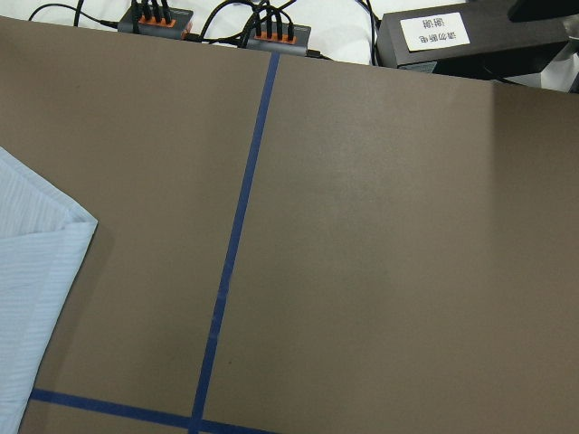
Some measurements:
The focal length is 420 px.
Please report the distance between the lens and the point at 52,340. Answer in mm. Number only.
403
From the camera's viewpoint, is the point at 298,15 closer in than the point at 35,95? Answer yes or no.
No.
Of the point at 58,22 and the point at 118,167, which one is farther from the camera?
point at 58,22
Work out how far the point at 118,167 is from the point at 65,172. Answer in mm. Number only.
57
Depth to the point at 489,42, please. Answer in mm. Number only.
537
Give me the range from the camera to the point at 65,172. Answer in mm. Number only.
451
